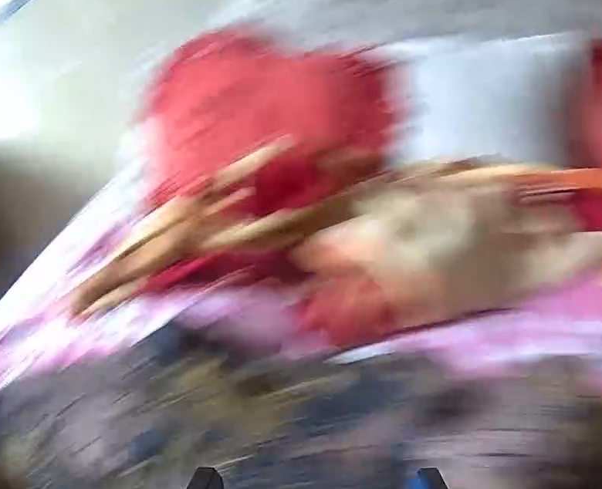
Please tell me the depth of pixel (262, 70) as seen from the camera. Use centimetres. Reply in plain English.
Answer: Maybe 69.1 centimetres.
Please tell me the depth of pixel (38, 185) as seen from the camera. Use centimetres. Reply in plain English.
Answer: Maybe 143.9 centimetres.
Please tell me the depth of pixel (360, 190) as seen from the camera. Use centimetres. Reply in plain English.
Answer: Maybe 36.1 centimetres.
Please tell me the depth of pixel (471, 315) as seen from the camera. Use centimetres. Reply in plain English.
Answer: Maybe 28.6 centimetres.
Please tell me the depth of pixel (338, 109) as seen from the camera. Use centimetres. Reply in plain English.
Answer: Maybe 62.7 centimetres.
